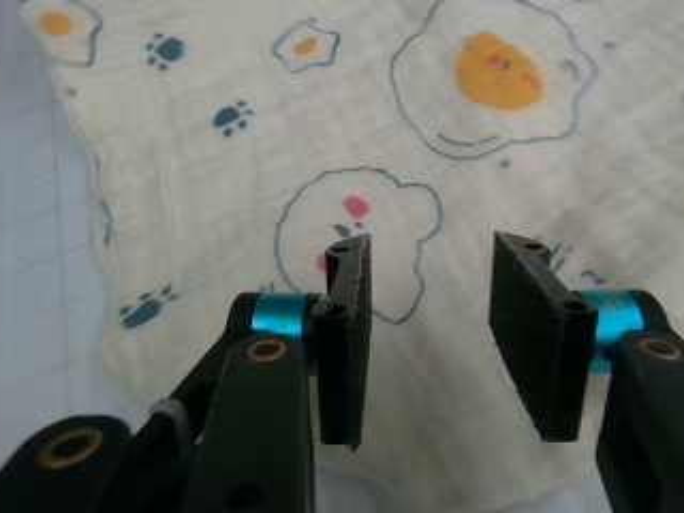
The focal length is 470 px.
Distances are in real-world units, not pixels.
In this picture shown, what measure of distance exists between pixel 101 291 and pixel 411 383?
0.325 ft

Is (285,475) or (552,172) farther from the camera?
(552,172)

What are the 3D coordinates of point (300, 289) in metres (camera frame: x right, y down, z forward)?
(-0.012, 0.010, 0.138)

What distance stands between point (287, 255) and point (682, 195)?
0.401 feet

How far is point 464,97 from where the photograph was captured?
0.542ft

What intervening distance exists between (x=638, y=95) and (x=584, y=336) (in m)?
0.129

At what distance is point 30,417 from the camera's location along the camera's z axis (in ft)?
0.437

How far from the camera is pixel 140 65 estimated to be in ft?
0.667

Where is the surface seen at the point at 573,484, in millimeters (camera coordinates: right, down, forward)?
(53, 52, 102)

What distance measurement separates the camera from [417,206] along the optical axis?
146 mm

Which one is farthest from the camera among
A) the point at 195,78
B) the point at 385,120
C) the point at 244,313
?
the point at 195,78

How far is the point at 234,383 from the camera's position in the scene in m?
0.063

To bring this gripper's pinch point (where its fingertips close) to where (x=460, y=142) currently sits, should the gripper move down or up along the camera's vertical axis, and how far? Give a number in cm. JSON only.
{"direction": "up", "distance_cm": 4.6}

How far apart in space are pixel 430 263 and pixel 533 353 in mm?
60

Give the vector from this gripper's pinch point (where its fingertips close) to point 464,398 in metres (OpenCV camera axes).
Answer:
(0.012, 0.030, 0.004)

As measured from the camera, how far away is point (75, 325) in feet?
0.476

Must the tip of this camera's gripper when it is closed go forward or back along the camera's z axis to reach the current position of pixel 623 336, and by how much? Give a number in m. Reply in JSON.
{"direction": "back", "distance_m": 0.045}

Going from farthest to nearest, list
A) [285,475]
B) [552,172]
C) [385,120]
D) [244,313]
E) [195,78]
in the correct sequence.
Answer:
[195,78] > [385,120] > [552,172] > [244,313] > [285,475]

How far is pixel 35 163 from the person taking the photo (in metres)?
0.183

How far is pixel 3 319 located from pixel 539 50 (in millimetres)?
205

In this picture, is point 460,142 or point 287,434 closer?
point 287,434

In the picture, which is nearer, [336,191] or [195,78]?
[336,191]

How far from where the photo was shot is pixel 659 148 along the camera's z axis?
141mm

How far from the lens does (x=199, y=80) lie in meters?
0.192

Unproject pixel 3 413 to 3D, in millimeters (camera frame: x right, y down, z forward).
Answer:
(-92, 43, 136)

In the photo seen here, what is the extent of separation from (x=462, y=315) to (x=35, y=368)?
12.3 centimetres

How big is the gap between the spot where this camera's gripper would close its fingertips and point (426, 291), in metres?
0.021
